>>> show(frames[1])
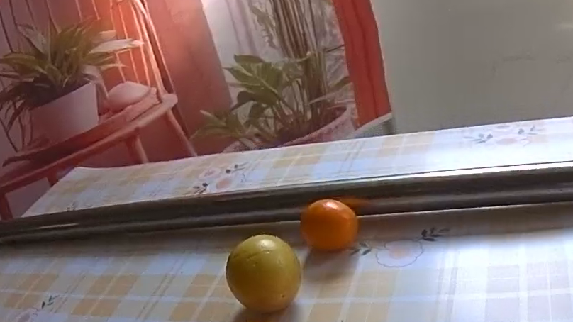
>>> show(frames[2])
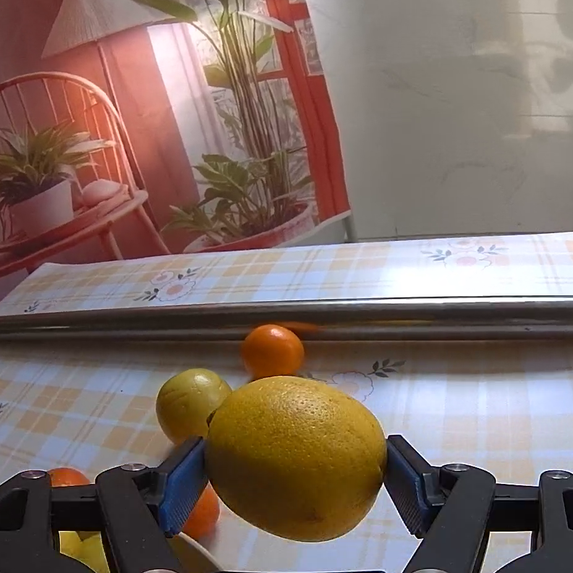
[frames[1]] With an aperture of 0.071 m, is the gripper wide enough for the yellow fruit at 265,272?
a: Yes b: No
a
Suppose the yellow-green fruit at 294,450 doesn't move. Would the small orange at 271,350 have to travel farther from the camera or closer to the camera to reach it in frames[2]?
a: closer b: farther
a
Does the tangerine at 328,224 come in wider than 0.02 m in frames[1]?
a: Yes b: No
a
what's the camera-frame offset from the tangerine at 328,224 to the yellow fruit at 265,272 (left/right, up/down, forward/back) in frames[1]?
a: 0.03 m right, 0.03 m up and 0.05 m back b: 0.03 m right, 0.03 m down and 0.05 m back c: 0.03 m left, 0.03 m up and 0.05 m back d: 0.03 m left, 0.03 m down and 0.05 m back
d
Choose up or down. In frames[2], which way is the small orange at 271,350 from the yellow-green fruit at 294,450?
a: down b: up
b
